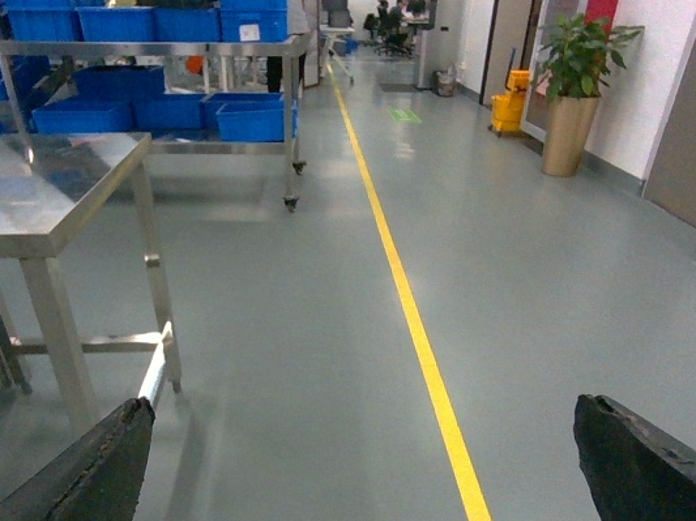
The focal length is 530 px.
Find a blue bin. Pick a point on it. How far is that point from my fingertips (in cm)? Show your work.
Where the fingertips would meet: pixel (360, 421), depth ≈ 10.1 cm
Blue bin: pixel (137, 22), depth ≈ 263.8 cm
Ahead = object depth - fingertip depth = 263.8 - 10.1 = 253.7 cm
Right of the fingertips ≈ -89.6 cm
Down from the fingertips ≈ -143.8 cm
Distance = √(ahead² + right² + down²) = √(253.7² + (-89.6)² + (-143.8)²) = 305.1 cm
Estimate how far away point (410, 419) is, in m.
1.55
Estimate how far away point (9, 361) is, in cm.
155.1
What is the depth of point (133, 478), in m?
0.09
